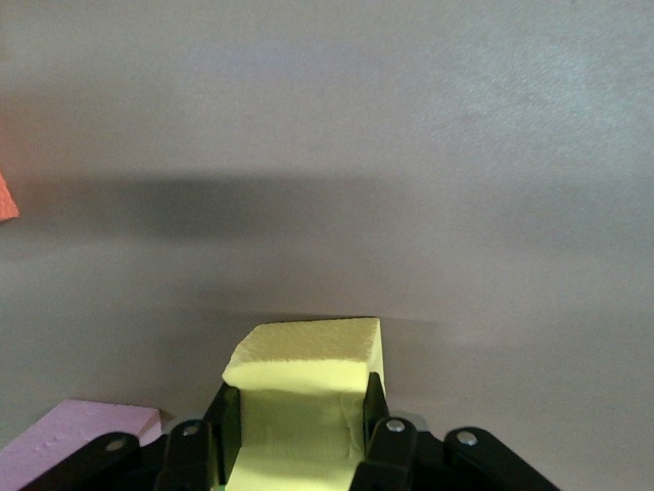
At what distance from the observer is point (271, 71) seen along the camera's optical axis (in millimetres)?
171

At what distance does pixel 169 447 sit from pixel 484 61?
17.5 centimetres

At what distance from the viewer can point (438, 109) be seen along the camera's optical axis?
16.5 centimetres

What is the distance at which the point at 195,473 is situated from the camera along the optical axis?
0.291ft

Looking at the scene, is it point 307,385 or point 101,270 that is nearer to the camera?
point 307,385

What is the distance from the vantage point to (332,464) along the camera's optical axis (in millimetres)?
131

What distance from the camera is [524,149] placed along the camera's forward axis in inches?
6.42

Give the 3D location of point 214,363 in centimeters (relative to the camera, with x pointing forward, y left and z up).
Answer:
(21.0, 6.1, -6.2)

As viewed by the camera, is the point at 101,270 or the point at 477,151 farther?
the point at 101,270

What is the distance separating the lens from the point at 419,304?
0.608 feet

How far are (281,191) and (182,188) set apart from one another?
4.9cm

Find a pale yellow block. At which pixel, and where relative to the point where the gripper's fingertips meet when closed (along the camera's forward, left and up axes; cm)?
(304, 408), offset (-3.1, -0.2, 0.6)

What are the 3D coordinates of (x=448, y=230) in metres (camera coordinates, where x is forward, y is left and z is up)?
(0.176, -0.053, 0.007)

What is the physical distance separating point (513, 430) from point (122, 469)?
0.571ft

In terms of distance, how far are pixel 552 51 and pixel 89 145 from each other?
0.688ft

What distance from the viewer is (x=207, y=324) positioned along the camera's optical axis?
0.670ft

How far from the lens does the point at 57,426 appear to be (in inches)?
8.30

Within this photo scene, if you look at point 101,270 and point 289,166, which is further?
point 101,270
